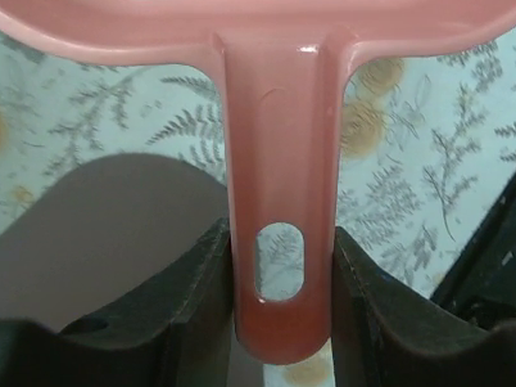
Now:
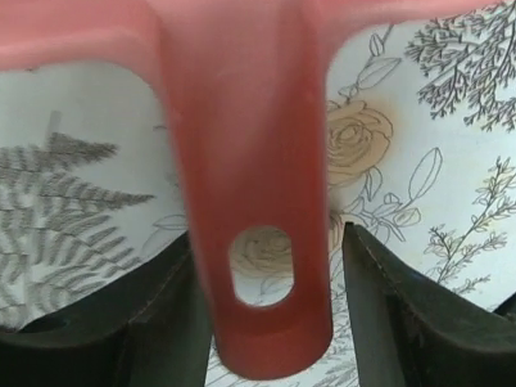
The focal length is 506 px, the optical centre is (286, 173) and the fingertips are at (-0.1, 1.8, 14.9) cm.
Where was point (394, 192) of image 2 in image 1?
[408, 101]
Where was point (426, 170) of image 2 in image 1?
[423, 88]
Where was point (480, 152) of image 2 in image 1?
[449, 79]
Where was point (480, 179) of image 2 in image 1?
[454, 97]
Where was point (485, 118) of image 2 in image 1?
[448, 59]
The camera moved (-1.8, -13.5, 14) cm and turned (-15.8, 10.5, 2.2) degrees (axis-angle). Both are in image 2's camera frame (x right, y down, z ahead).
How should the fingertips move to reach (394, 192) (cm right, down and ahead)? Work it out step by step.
In image 1: (408, 101)
Lens distortion: small
With the camera's turn undone = (408, 101) rotated by (15.8, -10.5, -2.2) degrees = (313, -51)
Shift in y = -51 − 192 = -243 px
Pixels from centre = -51 − 173 = -224 px
Depth = (focal length × move down − pixels from centre × move ahead) ÷ shift = (506 × (-13.5) − (-224) × 14) ÷ (-243) = (-6831 − (-3136)) ÷ (-243) = -3695 ÷ (-243) = 15.2 cm
Right of the camera = (x − centre x) × depth ÷ focal length = (394 − 286) × 15.2 ÷ 506 = 3.2 cm
Down from the camera = (y − centre y) × depth ÷ focal length = (192 − 173) × 15.2 ÷ 506 = 0.6 cm
Offset = (right, down, depth) − fingertips = (3.2, 0.6, 15.2) − (-0.1, 1.8, 14.9) = (3.3, -1.2, 0.3) cm
Would the fingertips close on that exact spot? maybe
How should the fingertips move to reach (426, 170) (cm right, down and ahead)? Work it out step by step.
In image 1: (423, 88)
Lens distortion: small
With the camera's turn undone = (423, 88) rotated by (15.8, -10.5, -2.2) degrees = (328, -65)
Shift in y = -65 − 170 = -235 px
Pixels from centre = -65 − 173 = -238 px
Depth = (focal length × move down − pixels from centre × move ahead) ÷ shift = (506 × (-13.5) − (-238) × 14) ÷ (-235) = (-6831 − (-3332)) ÷ (-235) = -3499 ÷ (-235) = 14.9 cm
Right of the camera = (x − centre x) × depth ÷ focal length = (426 − 286) × 14.9 ÷ 506 = 4.1 cm
Down from the camera = (y − centre y) × depth ÷ focal length = (170 − 173) × 14.9 ÷ 506 = -0.1 cm
Offset = (right, down, depth) − fingertips = (4.1, -0.1, 14.9) − (-0.1, 1.8, 14.9) = (4.2, -1.9, 0.0) cm
Would the fingertips close on that exact spot? maybe
